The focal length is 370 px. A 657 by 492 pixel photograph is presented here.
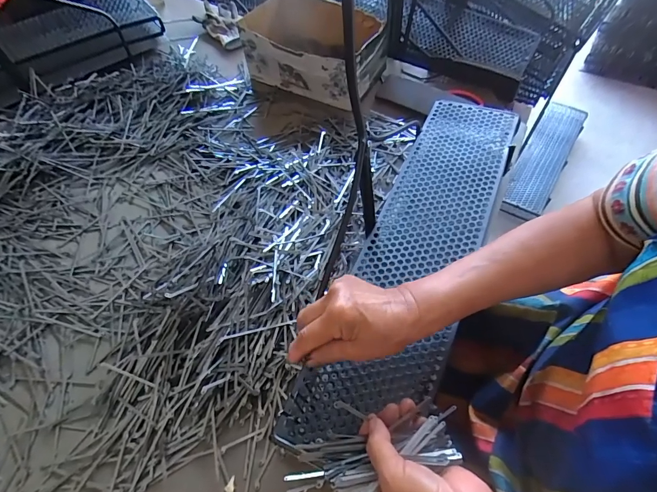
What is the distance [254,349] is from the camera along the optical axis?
0.476 metres

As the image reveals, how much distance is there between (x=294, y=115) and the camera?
779mm

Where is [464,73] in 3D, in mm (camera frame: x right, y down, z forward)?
(298, -378, 803)

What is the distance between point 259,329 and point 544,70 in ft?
3.264

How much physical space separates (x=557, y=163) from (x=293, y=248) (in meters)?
1.176

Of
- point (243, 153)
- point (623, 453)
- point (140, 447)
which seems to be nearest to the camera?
point (623, 453)

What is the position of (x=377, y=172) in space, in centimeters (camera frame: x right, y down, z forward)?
(9.0, -13.4, 67.1)

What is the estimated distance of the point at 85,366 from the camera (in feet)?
1.637

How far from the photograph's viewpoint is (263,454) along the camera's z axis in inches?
17.19

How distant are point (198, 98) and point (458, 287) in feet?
2.312

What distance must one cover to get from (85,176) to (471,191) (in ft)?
2.275

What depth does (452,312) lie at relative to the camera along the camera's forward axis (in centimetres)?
34.3

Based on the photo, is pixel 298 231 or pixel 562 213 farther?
pixel 298 231

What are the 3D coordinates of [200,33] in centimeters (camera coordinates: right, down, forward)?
(-33.6, -55.9, 96.0)

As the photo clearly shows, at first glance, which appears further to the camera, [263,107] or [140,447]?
[263,107]

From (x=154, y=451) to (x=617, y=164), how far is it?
174.2 centimetres

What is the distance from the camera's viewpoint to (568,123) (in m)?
1.361

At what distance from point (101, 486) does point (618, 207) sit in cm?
60.5

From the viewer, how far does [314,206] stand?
2.021 ft

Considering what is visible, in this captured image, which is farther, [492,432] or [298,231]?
[298,231]

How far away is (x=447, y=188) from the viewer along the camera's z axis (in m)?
0.543

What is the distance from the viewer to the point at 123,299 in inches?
21.69

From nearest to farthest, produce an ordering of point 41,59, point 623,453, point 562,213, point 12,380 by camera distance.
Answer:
point 623,453, point 562,213, point 12,380, point 41,59
